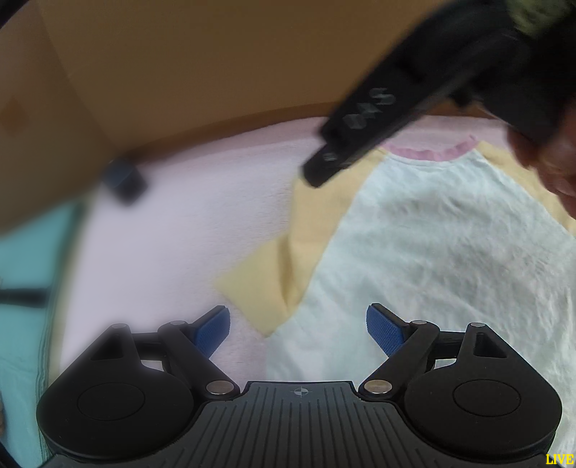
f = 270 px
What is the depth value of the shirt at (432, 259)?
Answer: 0.197 m
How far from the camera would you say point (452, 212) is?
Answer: 0.215 m
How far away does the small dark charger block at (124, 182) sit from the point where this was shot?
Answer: 0.261 m
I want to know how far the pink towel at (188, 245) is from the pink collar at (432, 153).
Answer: 0.266 m
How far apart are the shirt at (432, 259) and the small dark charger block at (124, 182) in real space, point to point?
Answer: 0.329 m
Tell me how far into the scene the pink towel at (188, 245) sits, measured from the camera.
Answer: 0.238 m
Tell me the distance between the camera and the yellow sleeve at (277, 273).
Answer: 0.210 m
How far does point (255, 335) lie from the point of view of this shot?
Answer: 0.187 m
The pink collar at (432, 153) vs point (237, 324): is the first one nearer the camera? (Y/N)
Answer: N
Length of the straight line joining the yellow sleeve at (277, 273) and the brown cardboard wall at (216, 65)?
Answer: 0.210 m
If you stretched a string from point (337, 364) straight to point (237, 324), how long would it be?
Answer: 0.079 m
